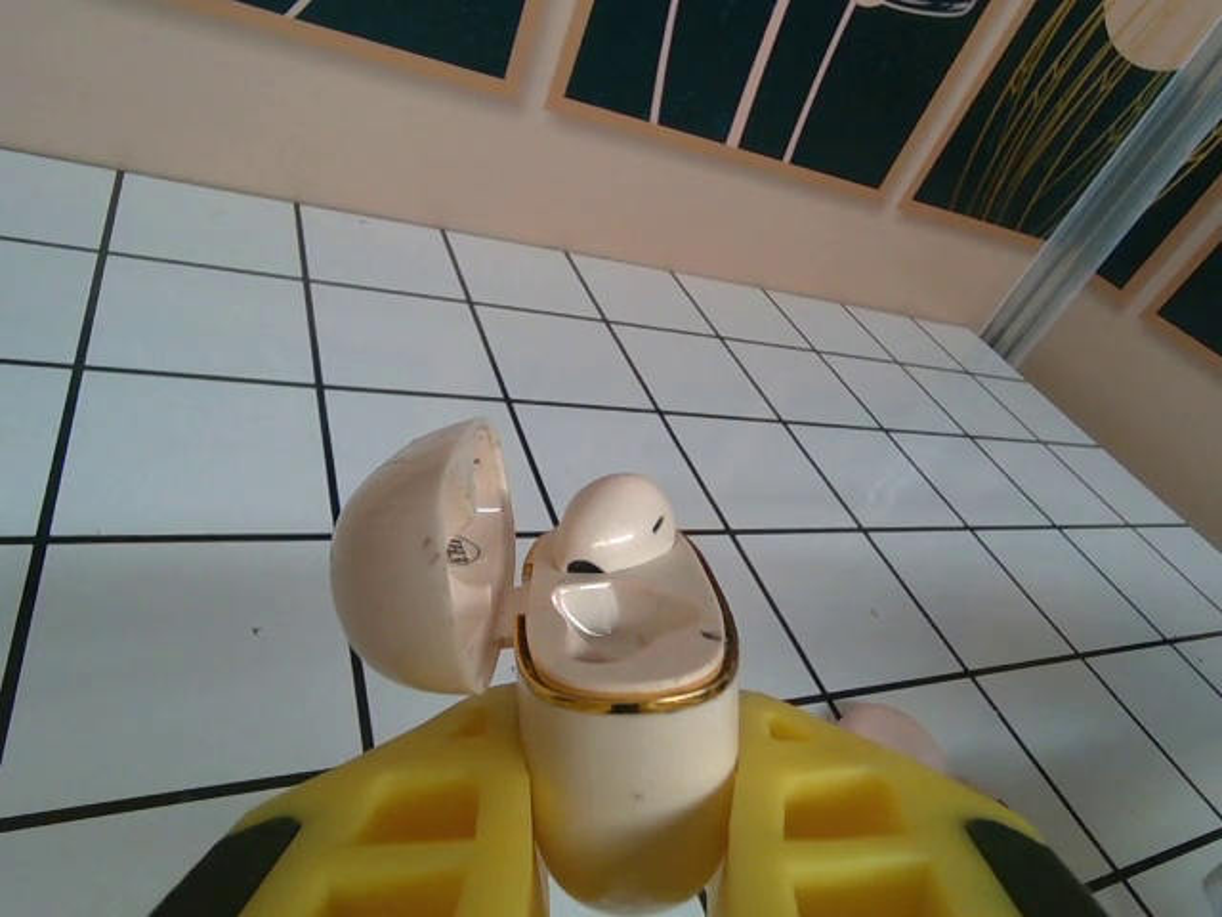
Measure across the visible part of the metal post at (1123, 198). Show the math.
True size ≈ 5.7 cm
Endpoints: (1097, 177), (1143, 214)
Apparent size = √((1143 − 1097)² + (214 − 177)²) = 59 px
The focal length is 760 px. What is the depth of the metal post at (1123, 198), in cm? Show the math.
Depth = focal length × true size ÷ apparent size = 760 × 5.7 ÷ 59 = 73.4 cm
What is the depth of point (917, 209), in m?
0.69
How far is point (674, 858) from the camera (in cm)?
6.9
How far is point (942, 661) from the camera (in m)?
0.39
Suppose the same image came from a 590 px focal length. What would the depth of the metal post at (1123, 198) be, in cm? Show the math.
Depth = focal length × true size ÷ apparent size = 590 × 5.7 ÷ 59 = 57.0 cm
